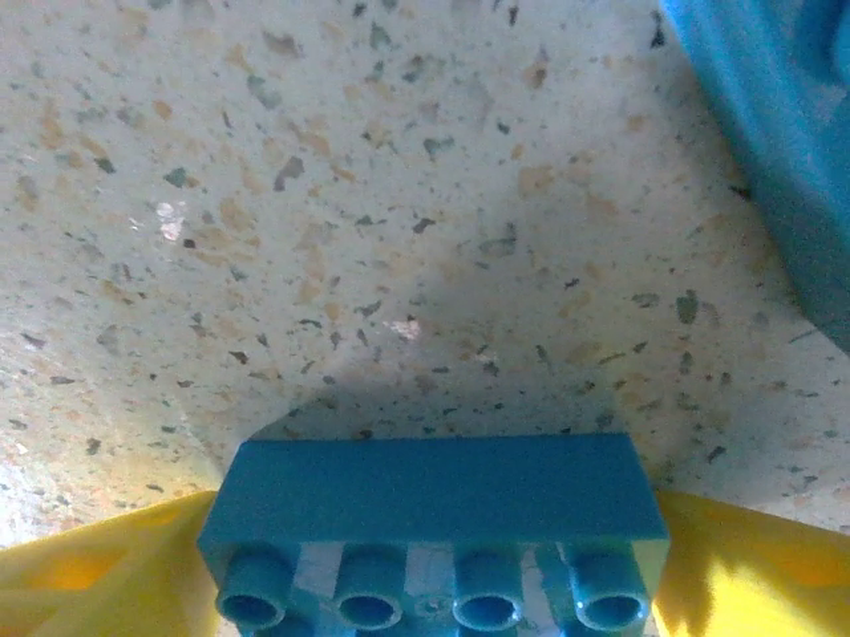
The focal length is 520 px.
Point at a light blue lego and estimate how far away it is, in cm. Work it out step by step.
Position in the image: (470, 536)
Edge pixels: (201, 535), (667, 535)
Apparent span = 667 − 201 = 466 px
Physical span ≈ 6.3 cm
Distance = focal length × physical span ÷ apparent span = 520 × 6.3 ÷ 466 = 7.0 cm
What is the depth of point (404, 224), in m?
0.065
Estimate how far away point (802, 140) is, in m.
0.041
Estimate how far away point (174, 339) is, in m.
0.076
